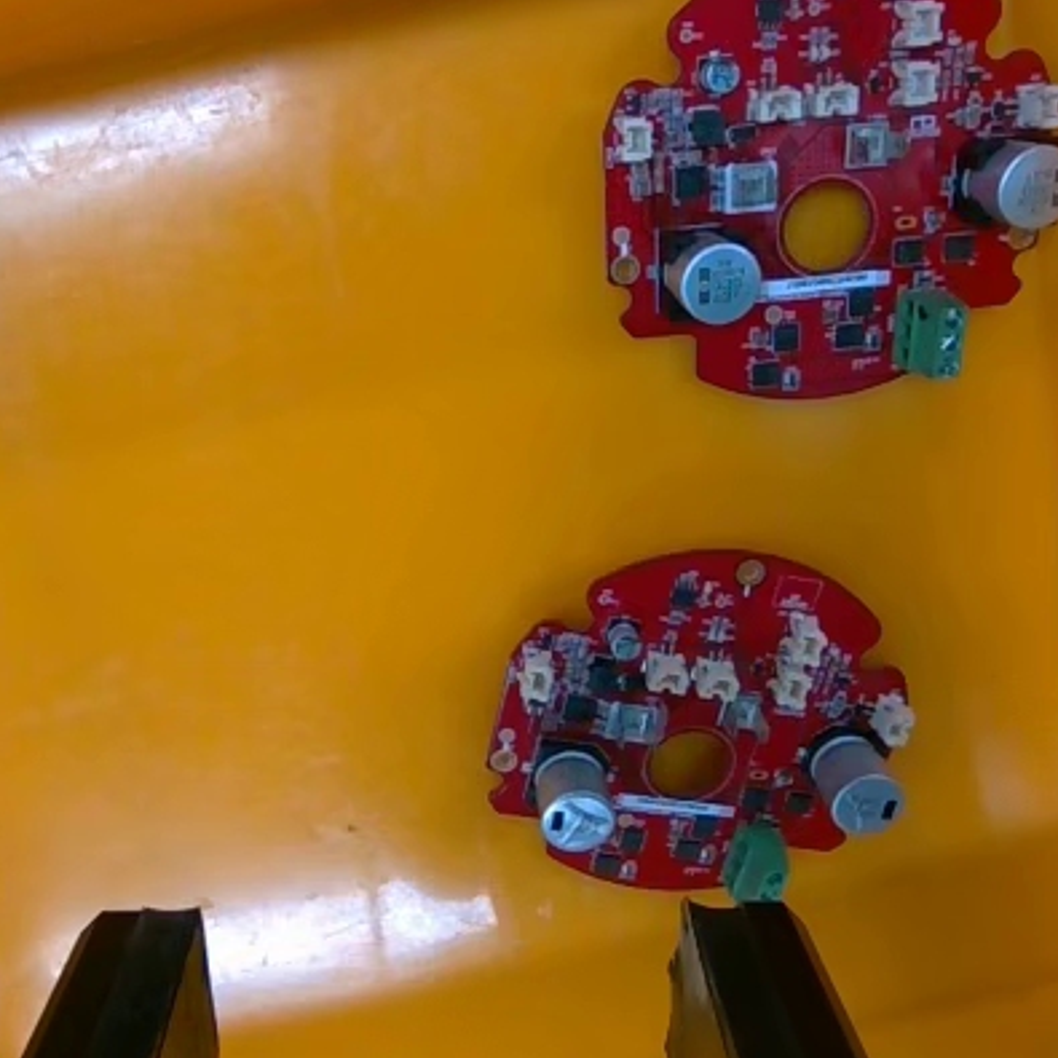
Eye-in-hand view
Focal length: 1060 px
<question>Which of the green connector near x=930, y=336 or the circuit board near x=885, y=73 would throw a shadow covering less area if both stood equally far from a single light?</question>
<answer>the green connector</answer>
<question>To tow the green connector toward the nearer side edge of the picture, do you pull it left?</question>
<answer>no</answer>
